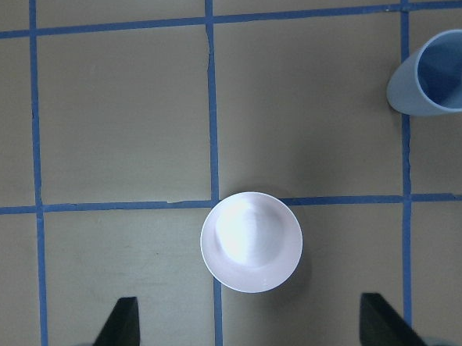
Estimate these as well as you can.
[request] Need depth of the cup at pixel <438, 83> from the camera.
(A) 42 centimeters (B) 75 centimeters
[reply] A
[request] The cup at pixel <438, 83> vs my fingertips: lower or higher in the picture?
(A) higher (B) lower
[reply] A
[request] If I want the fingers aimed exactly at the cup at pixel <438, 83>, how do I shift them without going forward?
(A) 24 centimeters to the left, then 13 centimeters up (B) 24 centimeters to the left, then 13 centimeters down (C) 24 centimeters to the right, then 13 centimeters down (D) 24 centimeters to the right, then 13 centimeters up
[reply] D
